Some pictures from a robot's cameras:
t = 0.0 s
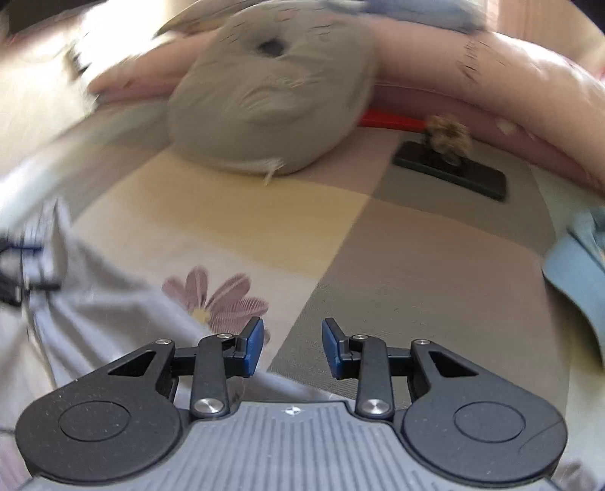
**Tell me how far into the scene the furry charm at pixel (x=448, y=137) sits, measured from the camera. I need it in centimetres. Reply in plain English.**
In this image, the depth of the furry charm at pixel (x=448, y=137) is roughly 28.7 cm.

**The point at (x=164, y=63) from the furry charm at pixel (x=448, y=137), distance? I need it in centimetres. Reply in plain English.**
Between the point at (x=164, y=63) and the furry charm at pixel (x=448, y=137), the distance is 71.4 cm.

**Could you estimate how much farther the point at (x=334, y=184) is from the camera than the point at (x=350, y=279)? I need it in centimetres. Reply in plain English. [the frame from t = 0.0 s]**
The extra depth of the point at (x=334, y=184) over the point at (x=350, y=279) is 8.5 cm.

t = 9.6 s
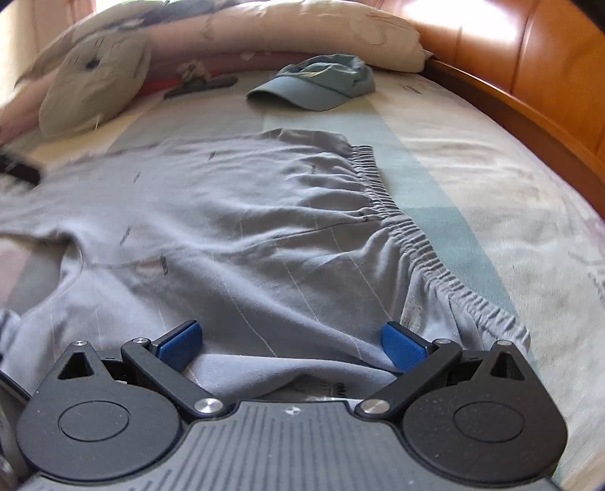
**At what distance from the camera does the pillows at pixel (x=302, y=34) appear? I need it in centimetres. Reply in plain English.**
In this image, the depth of the pillows at pixel (x=302, y=34) is roughly 53.0 cm.

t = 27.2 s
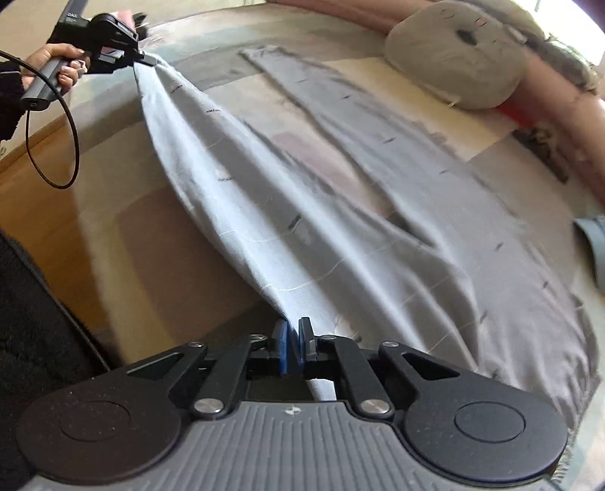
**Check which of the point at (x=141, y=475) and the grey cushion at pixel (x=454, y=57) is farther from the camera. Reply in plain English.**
Of the point at (x=141, y=475) and the grey cushion at pixel (x=454, y=57), the camera is farther from the grey cushion at pixel (x=454, y=57).

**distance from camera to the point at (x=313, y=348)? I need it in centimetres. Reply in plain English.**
The camera depth at the point at (x=313, y=348) is 10.1 cm.

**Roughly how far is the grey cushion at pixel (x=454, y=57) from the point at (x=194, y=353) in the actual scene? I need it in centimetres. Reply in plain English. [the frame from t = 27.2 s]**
From the grey cushion at pixel (x=454, y=57) to the point at (x=194, y=353) it is 65.3 cm.

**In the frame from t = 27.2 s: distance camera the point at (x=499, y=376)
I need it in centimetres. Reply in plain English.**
The camera depth at the point at (x=499, y=376) is 18.3 cm.

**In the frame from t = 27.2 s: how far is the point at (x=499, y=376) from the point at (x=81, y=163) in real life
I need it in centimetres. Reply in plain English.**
The distance from the point at (x=81, y=163) to the point at (x=499, y=376) is 55.2 cm.

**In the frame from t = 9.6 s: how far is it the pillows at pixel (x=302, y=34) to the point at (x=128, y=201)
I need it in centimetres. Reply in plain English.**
The pillows at pixel (x=302, y=34) and the point at (x=128, y=201) sit about 61.2 cm from each other.

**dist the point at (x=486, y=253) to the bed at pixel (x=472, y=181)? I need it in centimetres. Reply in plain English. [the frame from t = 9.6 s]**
The vector from the point at (x=486, y=253) to the bed at pixel (x=472, y=181) has a length of 11.5 cm.

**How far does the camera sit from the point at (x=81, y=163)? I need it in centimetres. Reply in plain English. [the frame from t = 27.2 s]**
The photo places the point at (x=81, y=163) at a depth of 29.8 cm.

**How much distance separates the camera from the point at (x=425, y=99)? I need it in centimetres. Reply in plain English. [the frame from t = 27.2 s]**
The point at (x=425, y=99) is at a depth of 42.7 cm.

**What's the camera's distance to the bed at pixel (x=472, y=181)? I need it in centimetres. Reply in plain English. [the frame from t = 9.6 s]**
Seen from the camera, the bed at pixel (x=472, y=181) lies at a depth of 25.2 cm.

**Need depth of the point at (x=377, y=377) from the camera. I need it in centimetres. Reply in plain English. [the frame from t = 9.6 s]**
The distance between the lens and the point at (x=377, y=377) is 12.1 cm.

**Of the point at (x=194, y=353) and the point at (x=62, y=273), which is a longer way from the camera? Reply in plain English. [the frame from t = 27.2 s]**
Between the point at (x=194, y=353) and the point at (x=62, y=273), the one lying at greater depth is the point at (x=62, y=273).

